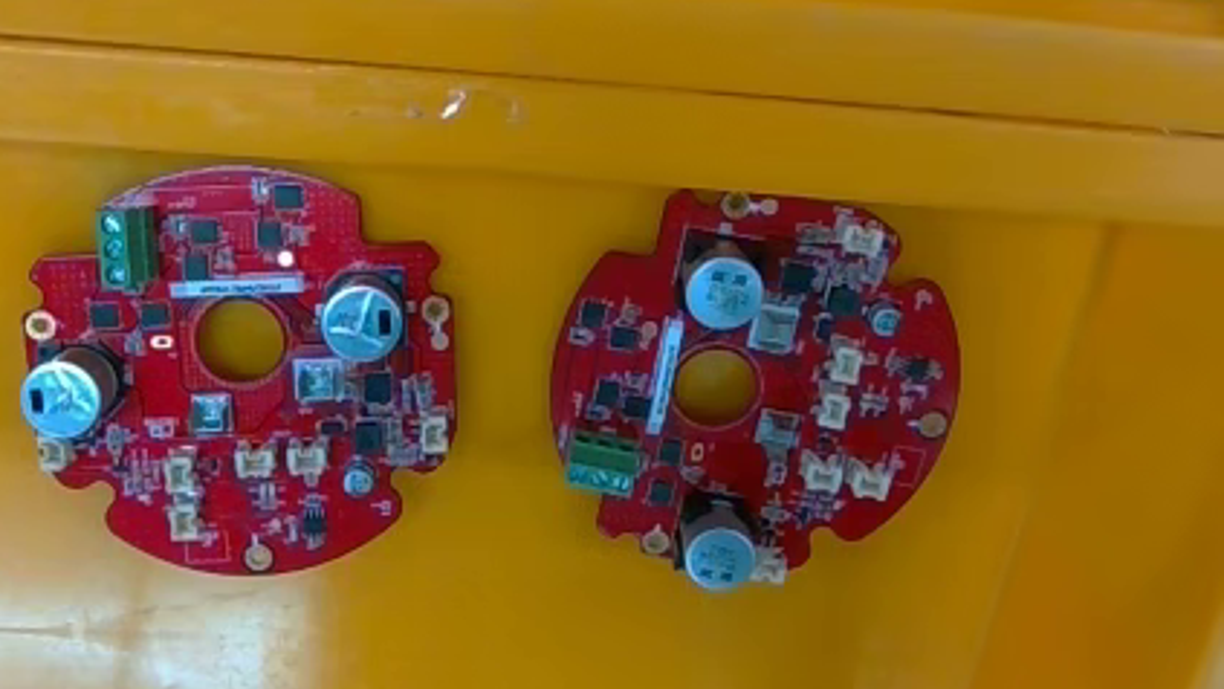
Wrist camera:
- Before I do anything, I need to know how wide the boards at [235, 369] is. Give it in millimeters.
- Roughly 87 millimeters.
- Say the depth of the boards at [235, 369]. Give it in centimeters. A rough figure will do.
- It's about 25 centimeters away.
